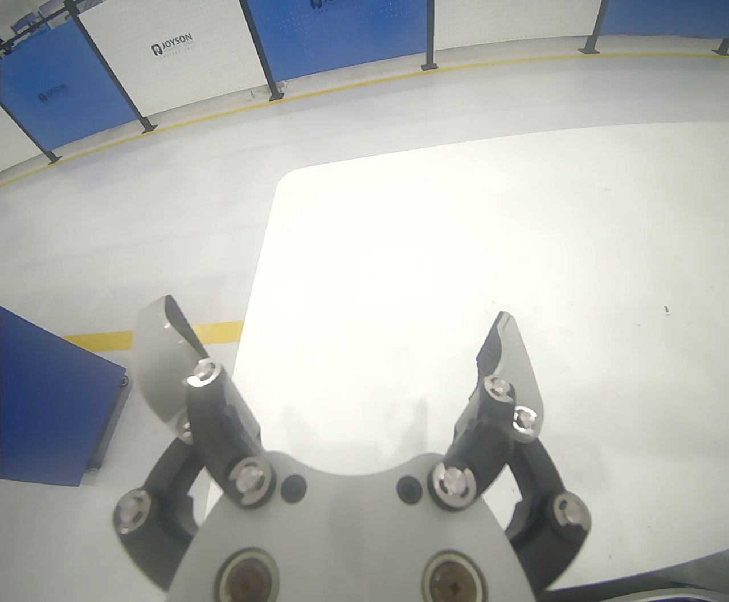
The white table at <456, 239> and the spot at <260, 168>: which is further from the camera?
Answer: The spot at <260, 168>
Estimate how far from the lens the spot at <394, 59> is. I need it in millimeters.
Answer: 2432 millimeters
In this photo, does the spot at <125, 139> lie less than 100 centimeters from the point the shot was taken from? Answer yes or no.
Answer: No
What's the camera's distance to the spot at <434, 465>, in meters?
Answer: 0.06 meters
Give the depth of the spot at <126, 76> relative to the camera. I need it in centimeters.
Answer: 245 centimeters
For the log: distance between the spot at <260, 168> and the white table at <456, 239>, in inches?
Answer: 77 inches
